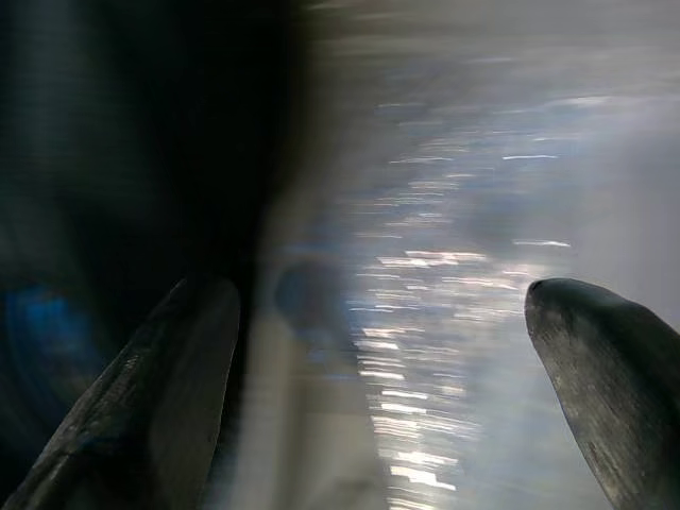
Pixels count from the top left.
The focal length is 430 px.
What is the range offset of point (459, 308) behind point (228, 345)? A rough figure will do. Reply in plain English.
6 centimeters behind.

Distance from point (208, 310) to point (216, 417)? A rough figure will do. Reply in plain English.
About 2 centimeters, straight-line.

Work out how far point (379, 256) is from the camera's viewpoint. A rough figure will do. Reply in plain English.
16 centimeters from the camera.

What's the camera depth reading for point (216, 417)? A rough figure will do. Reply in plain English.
I'd say 8 centimeters.

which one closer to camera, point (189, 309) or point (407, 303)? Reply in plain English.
That's point (189, 309).

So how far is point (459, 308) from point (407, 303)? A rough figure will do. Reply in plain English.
My estimate is 2 centimeters.

